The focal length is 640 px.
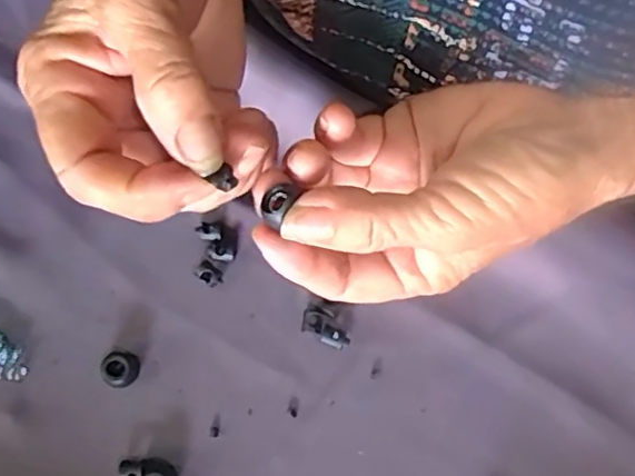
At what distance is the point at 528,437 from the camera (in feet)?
0.89

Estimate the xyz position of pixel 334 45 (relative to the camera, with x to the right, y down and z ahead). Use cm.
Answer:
(0.7, -8.0, 26.6)

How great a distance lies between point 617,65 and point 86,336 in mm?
239

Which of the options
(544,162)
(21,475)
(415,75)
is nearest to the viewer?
(544,162)

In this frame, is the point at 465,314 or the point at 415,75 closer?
the point at 415,75

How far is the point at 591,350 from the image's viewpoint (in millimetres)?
274

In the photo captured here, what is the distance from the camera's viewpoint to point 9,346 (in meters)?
0.29

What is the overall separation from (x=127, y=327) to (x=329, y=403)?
0.316ft

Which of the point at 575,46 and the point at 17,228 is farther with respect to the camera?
the point at 17,228

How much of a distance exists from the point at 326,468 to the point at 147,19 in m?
0.19

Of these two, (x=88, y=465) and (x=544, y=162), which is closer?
(x=544, y=162)

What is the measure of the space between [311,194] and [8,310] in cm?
17.1

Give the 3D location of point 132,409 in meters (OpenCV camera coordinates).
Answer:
(-0.080, 0.075, 0.282)

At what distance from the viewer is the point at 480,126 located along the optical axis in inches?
9.05

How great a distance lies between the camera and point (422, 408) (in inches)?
10.87

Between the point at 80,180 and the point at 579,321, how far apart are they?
209mm

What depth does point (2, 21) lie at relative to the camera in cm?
33.0

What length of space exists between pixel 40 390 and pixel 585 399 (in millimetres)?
236

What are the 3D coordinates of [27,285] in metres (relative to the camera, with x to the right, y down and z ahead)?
(-0.132, 0.021, 0.295)

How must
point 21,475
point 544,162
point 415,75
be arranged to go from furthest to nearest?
point 21,475
point 415,75
point 544,162

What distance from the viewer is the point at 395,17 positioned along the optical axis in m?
0.24

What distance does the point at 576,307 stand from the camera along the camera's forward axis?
276 millimetres

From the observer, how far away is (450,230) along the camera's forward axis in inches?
8.09
